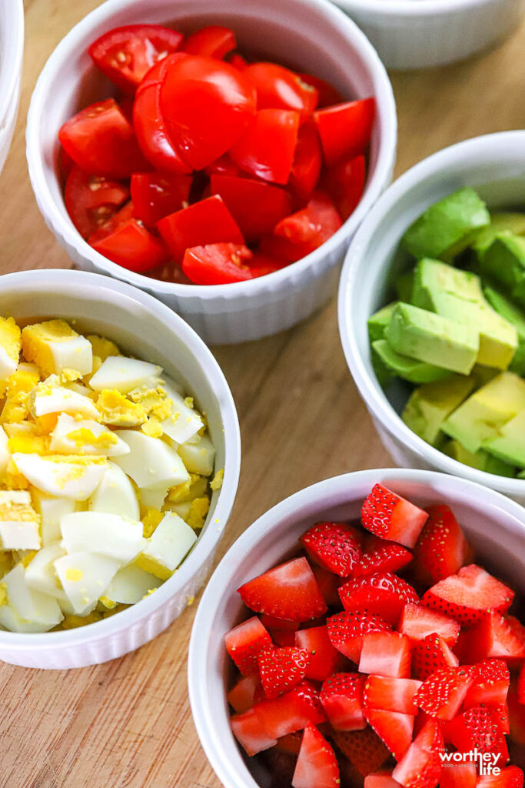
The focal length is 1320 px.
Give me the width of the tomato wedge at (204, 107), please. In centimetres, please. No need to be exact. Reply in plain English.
3 cm
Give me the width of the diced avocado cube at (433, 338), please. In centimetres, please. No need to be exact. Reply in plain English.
1 cm
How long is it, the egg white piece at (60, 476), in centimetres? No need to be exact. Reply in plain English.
2 cm, roughly.
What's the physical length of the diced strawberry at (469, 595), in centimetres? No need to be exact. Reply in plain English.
Around 2 cm, longest side.
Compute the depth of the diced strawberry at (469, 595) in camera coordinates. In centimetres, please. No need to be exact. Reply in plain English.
Depth: 31 cm.
